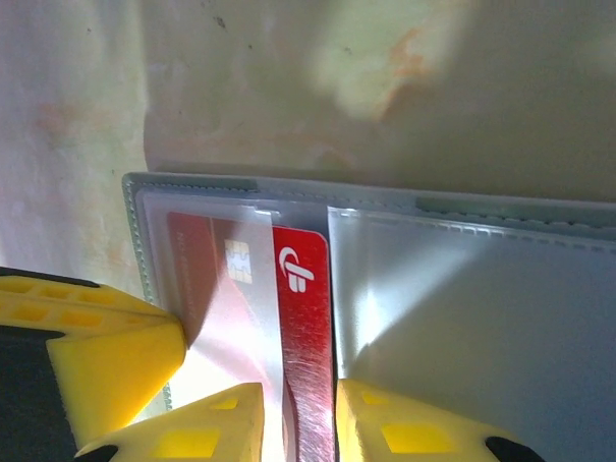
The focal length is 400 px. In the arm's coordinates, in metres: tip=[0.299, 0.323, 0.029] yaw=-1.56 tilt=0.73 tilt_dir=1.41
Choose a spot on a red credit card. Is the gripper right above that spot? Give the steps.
Red credit card: pixel (304, 306)
Spot straight below the gripper: (316, 386)
Gap right in the image ~ -0.004 m
Gap up in the image ~ 0.021 m
Image right, in the arm's axes = (cos(yaw), sin(yaw)) = (cos(-1.56), sin(-1.56)) = (0.011, -1.000)
Image up, in the arm's axes = (-sin(yaw), cos(yaw)) = (1.000, 0.011)
Move = gap right * image right + gap up * image up = -0.004 * (0.011, -1.000) + 0.021 * (1.000, 0.011) = (0.021, 0.004) m
Target = tip + move = (0.299, 0.323) + (0.021, 0.004) = (0.320, 0.327) m
Distance to move = sqrt(0.021**2 + 0.004**2) = 0.021 m
Lined up (within 0.02 m)? 0.021 >= 0.02, so no
